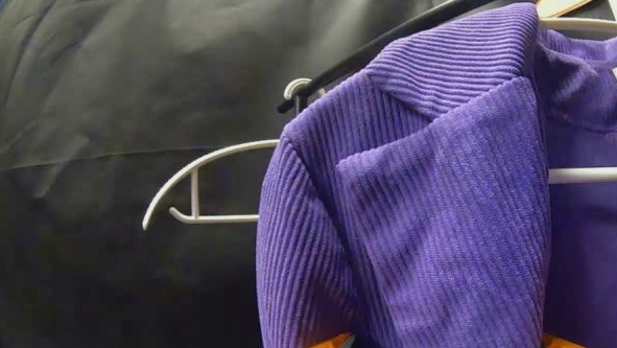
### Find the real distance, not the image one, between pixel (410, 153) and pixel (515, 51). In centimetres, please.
Approximately 6.1 centimetres

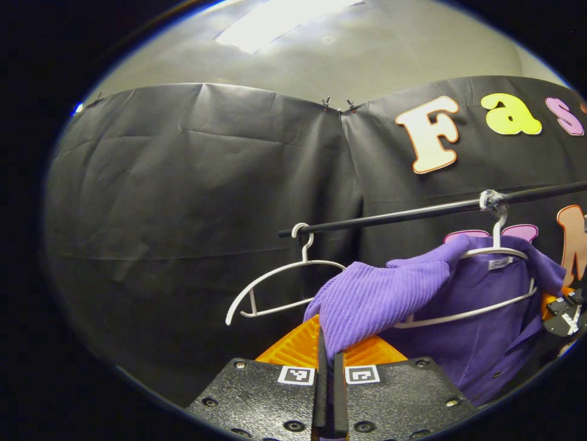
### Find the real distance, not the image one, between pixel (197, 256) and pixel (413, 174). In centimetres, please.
Approximately 71.5 centimetres

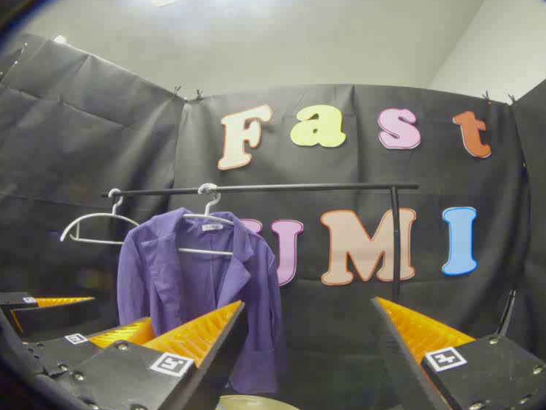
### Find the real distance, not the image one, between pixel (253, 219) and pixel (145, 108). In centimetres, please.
Approximately 80.9 centimetres

